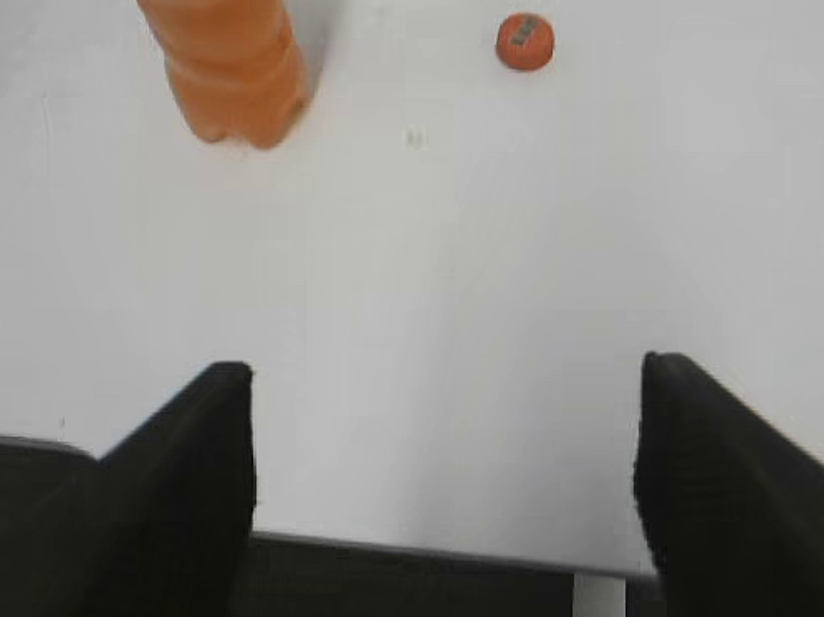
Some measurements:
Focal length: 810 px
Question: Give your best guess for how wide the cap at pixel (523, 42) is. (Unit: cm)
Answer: 2.9 cm

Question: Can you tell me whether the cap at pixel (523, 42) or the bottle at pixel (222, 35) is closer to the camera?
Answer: the bottle

